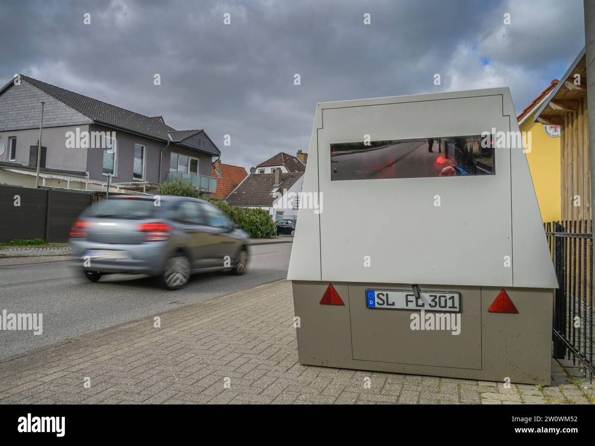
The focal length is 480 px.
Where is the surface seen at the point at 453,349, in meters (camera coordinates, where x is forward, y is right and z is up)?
(3.66, 1.19, -0.96)

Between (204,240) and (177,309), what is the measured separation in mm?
2891

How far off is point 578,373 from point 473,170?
6.51 feet

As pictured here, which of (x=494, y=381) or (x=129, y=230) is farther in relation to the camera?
(x=129, y=230)

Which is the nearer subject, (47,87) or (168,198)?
(168,198)

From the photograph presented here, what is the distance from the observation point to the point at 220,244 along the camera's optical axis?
417 inches

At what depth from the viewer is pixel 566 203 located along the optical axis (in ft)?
28.4

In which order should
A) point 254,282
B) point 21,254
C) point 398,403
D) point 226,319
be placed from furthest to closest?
point 21,254 → point 254,282 → point 226,319 → point 398,403

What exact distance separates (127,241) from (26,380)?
15.9 feet

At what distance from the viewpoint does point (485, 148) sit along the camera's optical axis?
3.49 m

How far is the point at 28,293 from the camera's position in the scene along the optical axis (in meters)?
8.22

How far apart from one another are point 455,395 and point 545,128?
1428 cm

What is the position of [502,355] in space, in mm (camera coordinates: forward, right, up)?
(3564, 1527, -984)

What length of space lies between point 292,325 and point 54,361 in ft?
8.67

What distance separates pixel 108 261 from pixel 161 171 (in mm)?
26319

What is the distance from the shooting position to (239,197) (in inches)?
2305

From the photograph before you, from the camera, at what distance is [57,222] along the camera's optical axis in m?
20.3

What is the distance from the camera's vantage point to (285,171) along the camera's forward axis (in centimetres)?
7050

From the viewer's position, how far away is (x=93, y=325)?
19.7ft

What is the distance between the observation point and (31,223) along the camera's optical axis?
19.1 metres

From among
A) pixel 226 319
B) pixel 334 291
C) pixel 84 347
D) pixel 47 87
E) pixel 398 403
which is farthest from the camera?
pixel 47 87

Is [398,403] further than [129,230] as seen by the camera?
No

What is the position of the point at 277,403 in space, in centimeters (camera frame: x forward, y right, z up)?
(330, -14, -124)
